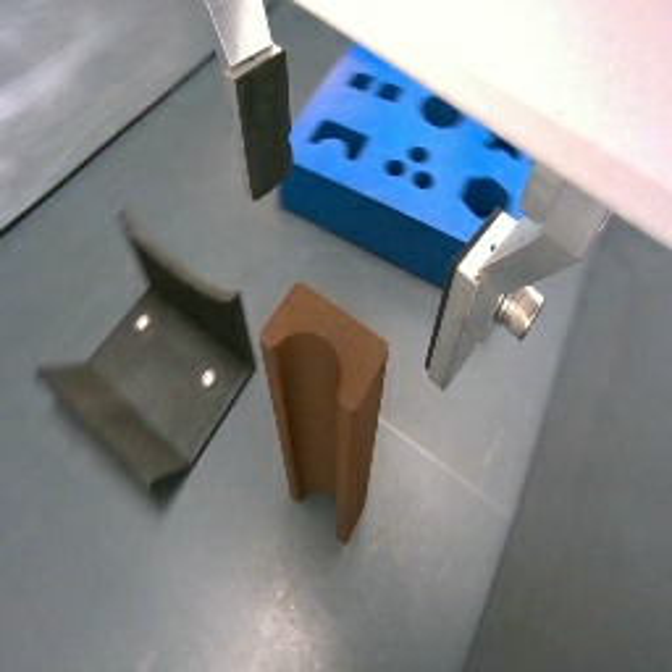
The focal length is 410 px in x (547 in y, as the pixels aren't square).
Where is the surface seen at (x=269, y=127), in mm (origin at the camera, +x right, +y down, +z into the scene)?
(-21, -56, 146)

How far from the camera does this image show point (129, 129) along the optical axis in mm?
481

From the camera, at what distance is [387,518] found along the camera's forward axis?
0.933 feet

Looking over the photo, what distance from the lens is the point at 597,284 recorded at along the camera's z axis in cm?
35.4

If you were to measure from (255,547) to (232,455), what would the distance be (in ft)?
0.180

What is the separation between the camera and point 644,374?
27.1 cm

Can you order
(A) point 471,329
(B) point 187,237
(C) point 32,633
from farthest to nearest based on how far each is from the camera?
(B) point 187,237, (C) point 32,633, (A) point 471,329

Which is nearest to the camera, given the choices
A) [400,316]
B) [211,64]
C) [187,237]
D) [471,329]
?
[471,329]

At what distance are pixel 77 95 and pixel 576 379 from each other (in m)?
0.534

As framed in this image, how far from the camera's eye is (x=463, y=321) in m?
0.125

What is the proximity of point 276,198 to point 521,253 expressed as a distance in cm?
35.0

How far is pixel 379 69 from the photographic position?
1.425ft

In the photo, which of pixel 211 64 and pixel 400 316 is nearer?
pixel 400 316

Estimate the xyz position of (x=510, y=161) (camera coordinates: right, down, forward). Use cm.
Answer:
(16.5, -11.8, 36.8)

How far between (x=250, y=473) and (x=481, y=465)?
169 millimetres

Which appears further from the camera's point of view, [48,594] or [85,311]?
[85,311]

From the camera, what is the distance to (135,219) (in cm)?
41.6

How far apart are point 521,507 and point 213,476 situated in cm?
21.6

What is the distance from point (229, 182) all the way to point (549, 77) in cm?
40.3

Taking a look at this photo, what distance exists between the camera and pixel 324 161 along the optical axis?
37.2cm

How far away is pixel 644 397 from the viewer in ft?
0.859

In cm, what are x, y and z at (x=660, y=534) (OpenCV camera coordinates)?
(17.2, 7.7, 21.1)

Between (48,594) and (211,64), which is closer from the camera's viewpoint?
(48,594)
